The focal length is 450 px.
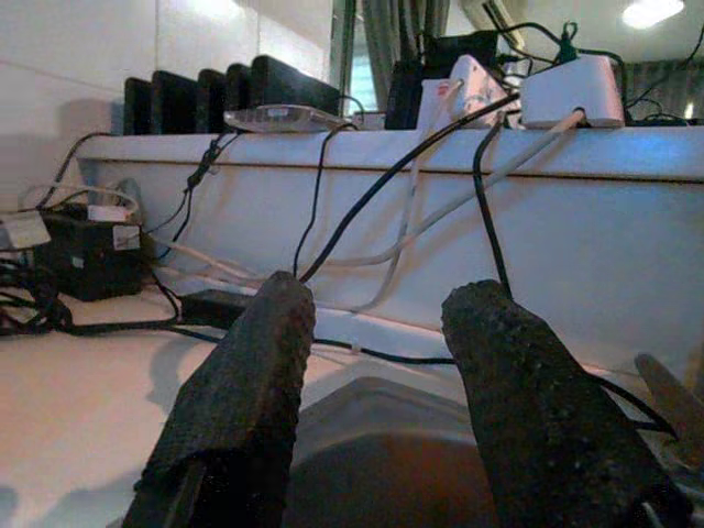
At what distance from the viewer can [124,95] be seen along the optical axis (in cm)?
75.6

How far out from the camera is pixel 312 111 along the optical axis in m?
0.453

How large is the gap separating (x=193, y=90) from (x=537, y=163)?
59.0cm

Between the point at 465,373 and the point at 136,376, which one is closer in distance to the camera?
the point at 465,373

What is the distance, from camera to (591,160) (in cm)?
34.7

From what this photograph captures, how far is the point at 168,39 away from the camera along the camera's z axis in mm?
876

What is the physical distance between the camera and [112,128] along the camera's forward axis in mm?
806

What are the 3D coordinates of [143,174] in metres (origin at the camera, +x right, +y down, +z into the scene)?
(-0.326, -0.141, 0.696)

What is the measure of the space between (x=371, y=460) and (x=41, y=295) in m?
0.443

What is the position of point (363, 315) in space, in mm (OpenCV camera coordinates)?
(17, 58, 490)

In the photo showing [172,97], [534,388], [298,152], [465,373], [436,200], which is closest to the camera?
[534,388]

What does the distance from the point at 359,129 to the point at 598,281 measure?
0.281 meters

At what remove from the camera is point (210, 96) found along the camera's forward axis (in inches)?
26.44

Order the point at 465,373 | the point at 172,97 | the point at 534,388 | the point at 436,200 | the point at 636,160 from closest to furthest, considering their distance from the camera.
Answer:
1. the point at 534,388
2. the point at 465,373
3. the point at 636,160
4. the point at 436,200
5. the point at 172,97

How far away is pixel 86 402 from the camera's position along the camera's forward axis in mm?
342

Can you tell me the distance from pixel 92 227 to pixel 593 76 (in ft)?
1.976

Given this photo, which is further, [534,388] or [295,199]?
[295,199]

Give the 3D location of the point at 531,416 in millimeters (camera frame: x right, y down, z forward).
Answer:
(28, 23, 66)

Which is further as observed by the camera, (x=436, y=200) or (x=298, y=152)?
(x=298, y=152)

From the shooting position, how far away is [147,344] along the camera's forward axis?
467 mm

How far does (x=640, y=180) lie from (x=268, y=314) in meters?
0.361

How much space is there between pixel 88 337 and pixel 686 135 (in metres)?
0.580

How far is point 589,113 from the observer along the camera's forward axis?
0.334m
